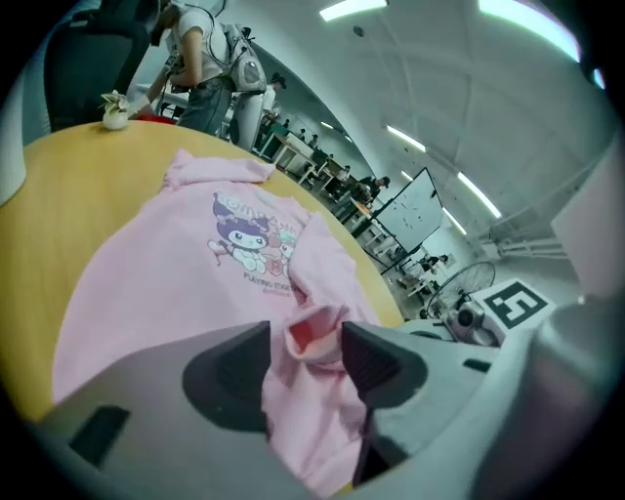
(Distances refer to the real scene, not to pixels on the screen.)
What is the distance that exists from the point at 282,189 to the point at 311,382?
1.543 feet

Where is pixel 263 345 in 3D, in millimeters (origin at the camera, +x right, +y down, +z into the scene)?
(-34, 71, 95)

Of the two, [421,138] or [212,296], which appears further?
[421,138]

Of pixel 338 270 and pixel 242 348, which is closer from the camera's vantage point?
pixel 242 348

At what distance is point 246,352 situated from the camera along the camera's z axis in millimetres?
75

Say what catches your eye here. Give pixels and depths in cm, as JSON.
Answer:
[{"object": "bunched sleeve cuff", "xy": [314, 333], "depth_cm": 15.5}]

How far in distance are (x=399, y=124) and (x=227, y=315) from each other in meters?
5.46

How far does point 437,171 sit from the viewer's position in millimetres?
3364

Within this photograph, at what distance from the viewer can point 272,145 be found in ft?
10.38

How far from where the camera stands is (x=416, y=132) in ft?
9.44

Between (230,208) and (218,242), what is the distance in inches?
3.27

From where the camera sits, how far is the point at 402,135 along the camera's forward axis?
271.9 centimetres

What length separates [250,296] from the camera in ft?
0.47

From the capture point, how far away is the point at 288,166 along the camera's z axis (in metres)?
3.84

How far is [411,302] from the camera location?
365.7 centimetres

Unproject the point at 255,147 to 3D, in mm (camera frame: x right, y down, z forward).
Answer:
(-1440, -2706, 3320)

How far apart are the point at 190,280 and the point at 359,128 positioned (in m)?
5.39

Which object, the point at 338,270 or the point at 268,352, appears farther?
the point at 338,270
